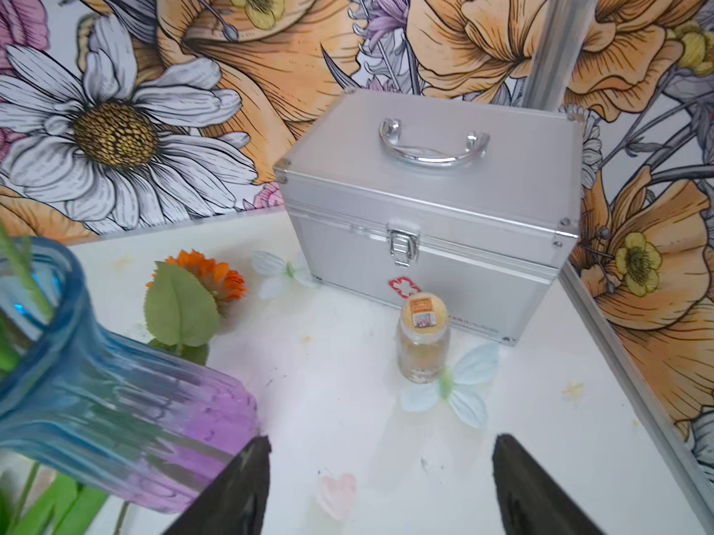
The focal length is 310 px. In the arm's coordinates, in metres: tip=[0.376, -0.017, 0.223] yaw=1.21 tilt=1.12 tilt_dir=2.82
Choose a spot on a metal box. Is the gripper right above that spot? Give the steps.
Metal box: at (458, 221)
Spot straight below the gripper: (402, 500)
Offset right in the picture ≈ 0.054 m
Offset up in the picture ≈ 0.161 m
Picture right, in the arm's axes = (cos(yaw), sin(yaw)) = (cos(1.21), sin(1.21)) = (0.353, 0.936)
Picture up, in the arm's axes = (-sin(yaw), cos(yaw)) = (-0.936, 0.353)
Move = offset right · picture right + offset up · picture up = 0.054 · (0.353, 0.936) + 0.161 · (-0.936, 0.353) = (-0.132, 0.107) m
New position = tip + move = (0.376, -0.017) + (-0.132, 0.107) = (0.244, 0.090) m
Distance to move = √((-0.132)² + 0.107²) = 0.170 m
Lined up (within 0.02 m)? 0.170 ≥ 0.02, so no
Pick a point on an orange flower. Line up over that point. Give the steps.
Orange flower: at (219, 279)
Spot straight below the gripper: (402, 500)
Offset right in the picture ≈ -0.203 m
Offset up in the picture ≈ 0.190 m
Picture right, in the arm's axes = (cos(yaw), sin(yaw)) = (cos(1.21), sin(1.21)) = (0.353, 0.936)
Picture up, in the arm's axes = (-sin(yaw), cos(yaw)) = (-0.936, 0.353)
Move = offset right · picture right + offset up · picture up = -0.203 · (0.353, 0.936) + 0.190 · (-0.936, 0.353) = (-0.249, -0.123) m
New position = tip + move = (0.376, -0.017) + (-0.249, -0.123) = (0.127, -0.140) m
Distance to move = √((-0.249)² + (-0.123)²) = 0.278 m
Lined up to begin with (within 0.02 m)? 0.278 ≥ 0.02, so no
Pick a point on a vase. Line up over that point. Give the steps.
Vase: at (133, 418)
Spot straight below the gripper: (402, 500)
Offset right in the picture ≈ -0.165 m
Offset up in the picture ≈ 0.031 m
Picture right, in the arm's axes = (cos(yaw), sin(yaw)) = (cos(1.21), sin(1.21)) = (0.353, 0.936)
Picture up, in the arm's axes = (-sin(yaw), cos(yaw)) = (-0.936, 0.353)
Move = offset right · picture right + offset up · picture up = -0.165 · (0.353, 0.936) + 0.031 · (-0.936, 0.353) = (-0.087, -0.143) m
New position = tip + move = (0.376, -0.017) + (-0.087, -0.143) = (0.289, -0.160) m
Distance to move = √((-0.087)² + (-0.143)²) = 0.167 m
Lined up to begin with (within 0.02 m)? 0.167 ≥ 0.02, so no
